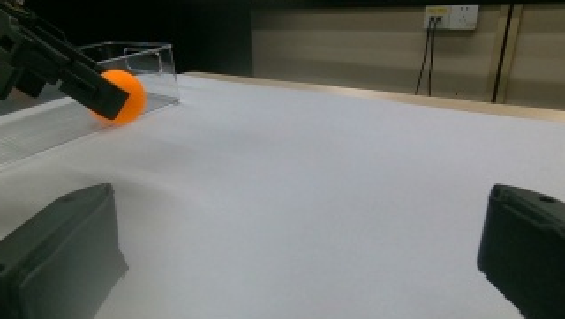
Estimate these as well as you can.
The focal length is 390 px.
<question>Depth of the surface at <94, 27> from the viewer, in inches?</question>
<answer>approximately 35.7 in</answer>
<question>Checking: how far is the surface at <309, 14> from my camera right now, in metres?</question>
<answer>approximately 1.697 m</answer>
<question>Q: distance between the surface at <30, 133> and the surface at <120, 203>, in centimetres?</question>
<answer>approximately 16.3 cm</answer>
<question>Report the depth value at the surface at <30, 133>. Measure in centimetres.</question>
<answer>approximately 37.0 cm</answer>
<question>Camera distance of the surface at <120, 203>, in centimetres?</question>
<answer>approximately 28.8 cm</answer>
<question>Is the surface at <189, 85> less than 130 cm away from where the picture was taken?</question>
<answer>yes</answer>
